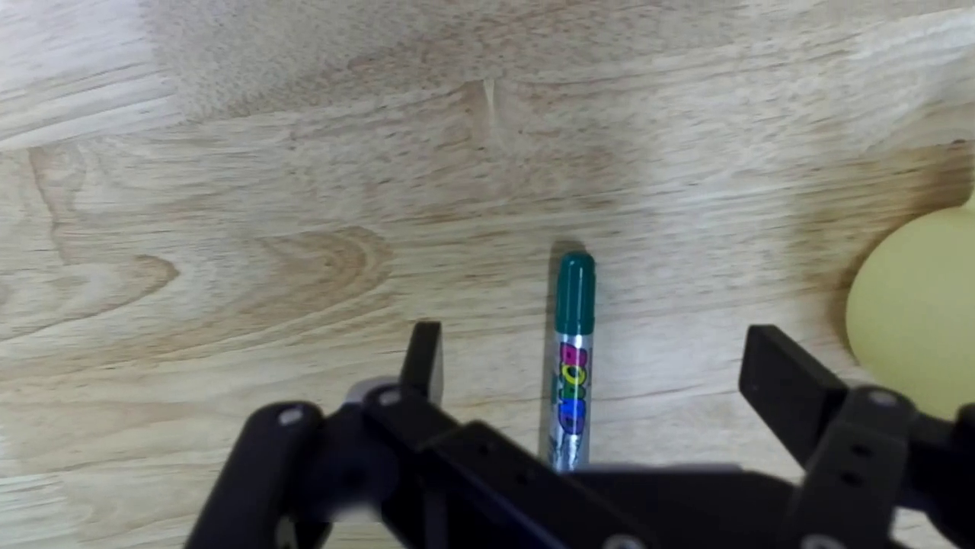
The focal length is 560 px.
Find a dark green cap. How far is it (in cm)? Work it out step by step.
Pixel: (577, 269)
Edges: (574, 334), (576, 252)
Size in pixels = sqrt((576 - 574)**2 + (334 - 252)**2) = 82 px
Actual size ~ 3.5 cm
Distance = focal length * actual size / size in pixels = 560 * 3.5 / 82 = 23.9 cm
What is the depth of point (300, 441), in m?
0.101
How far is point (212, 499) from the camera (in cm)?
8.8
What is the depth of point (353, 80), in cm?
22.5
